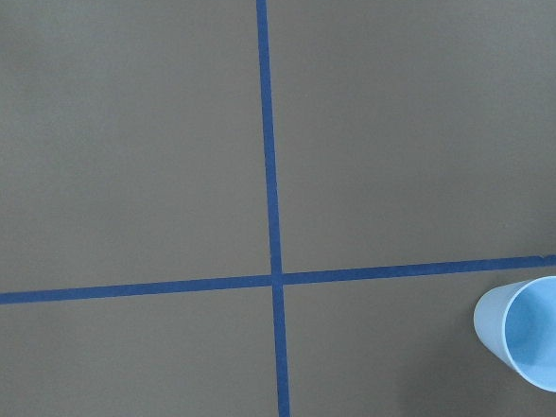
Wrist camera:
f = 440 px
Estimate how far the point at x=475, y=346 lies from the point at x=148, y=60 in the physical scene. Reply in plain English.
distance from the point at x=148, y=60 to the point at x=475, y=346 is roughly 405 millimetres

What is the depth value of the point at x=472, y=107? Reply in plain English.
The distance between the lens and the point at x=472, y=107 is 406 millimetres.

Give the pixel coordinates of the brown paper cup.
I don't see a brown paper cup.

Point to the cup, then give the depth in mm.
x=542, y=333, 360 millimetres

